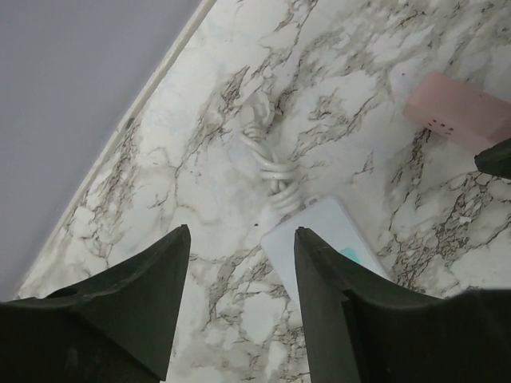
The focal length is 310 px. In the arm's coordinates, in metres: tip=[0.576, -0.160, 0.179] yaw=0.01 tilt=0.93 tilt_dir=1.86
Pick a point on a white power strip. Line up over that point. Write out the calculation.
White power strip: pixel (325, 215)
Going straight down, the gripper lands at: (299, 218)
Offset right in the image ≈ 0.021 m
Offset up in the image ≈ 0.003 m
Image right, in the arm's axes = (cos(yaw), sin(yaw)) = (cos(0.01), sin(0.01)) = (1.000, 0.010)
Image up, in the arm's axes = (-sin(yaw), cos(yaw)) = (-0.010, 1.000)
Move = offset right × image right + offset up × image up = 0.021 × (1.000, 0.010) + 0.003 × (-0.010, 1.000) = (0.021, 0.003) m
New position = tip + move = (0.576, -0.160) + (0.021, 0.003) = (0.597, -0.157) m
Distance to move = √(0.021² + 0.003²) = 0.021 m
Lined up before the move (within 0.02 m)? 0.021 ≥ 0.02, so no
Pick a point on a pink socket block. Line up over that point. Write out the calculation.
Pink socket block: pixel (445, 105)
Going straight down, the gripper lands at: (299, 218)
Offset right in the image ≈ 0.105 m
Offset up in the image ≈ 0.081 m
Image right, in the arm's axes = (cos(yaw), sin(yaw)) = (cos(0.01), sin(0.01)) = (1.000, 0.010)
Image up, in the arm's axes = (-sin(yaw), cos(yaw)) = (-0.010, 1.000)
Move = offset right × image right + offset up × image up = 0.105 × (1.000, 0.010) + 0.081 × (-0.010, 1.000) = (0.104, 0.082) m
New position = tip + move = (0.576, -0.160) + (0.104, 0.082) = (0.680, -0.078) m
Distance to move = √(0.104² + 0.082²) = 0.132 m
Lined up before the move (within 0.02 m)? 0.132 ≥ 0.02, so no
